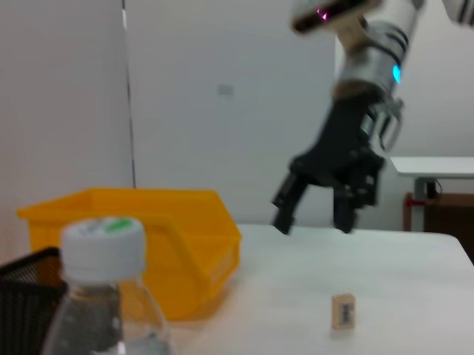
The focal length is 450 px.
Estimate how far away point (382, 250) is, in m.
0.680
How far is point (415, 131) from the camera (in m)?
2.545
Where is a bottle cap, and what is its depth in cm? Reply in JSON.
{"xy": [102, 239], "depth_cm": 16.4}
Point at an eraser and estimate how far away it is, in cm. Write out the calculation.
Location: (342, 311)
Edges: (343, 293), (343, 330)
Span in the image = 330 - 293 = 37 px
Real span ≈ 3.7 cm
Depth = focal length · real span / span in the image = 450 · 3.7 / 37 = 45.0 cm
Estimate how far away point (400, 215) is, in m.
2.664
